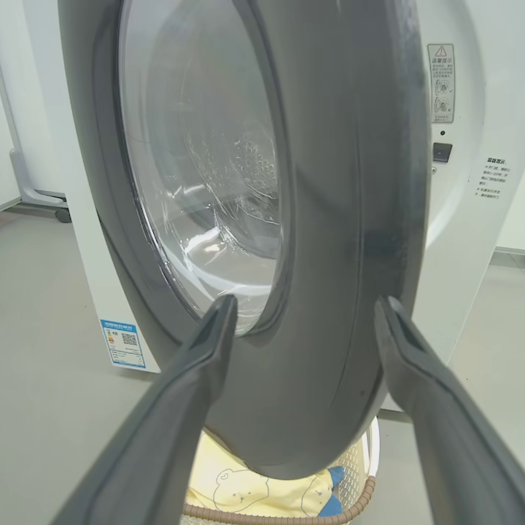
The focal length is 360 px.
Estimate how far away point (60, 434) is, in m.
0.562
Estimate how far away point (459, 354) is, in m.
0.803
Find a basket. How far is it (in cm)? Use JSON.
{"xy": [359, 460], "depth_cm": 45.3}
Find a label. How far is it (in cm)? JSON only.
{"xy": [440, 49], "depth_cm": 36.8}
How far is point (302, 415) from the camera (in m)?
0.186
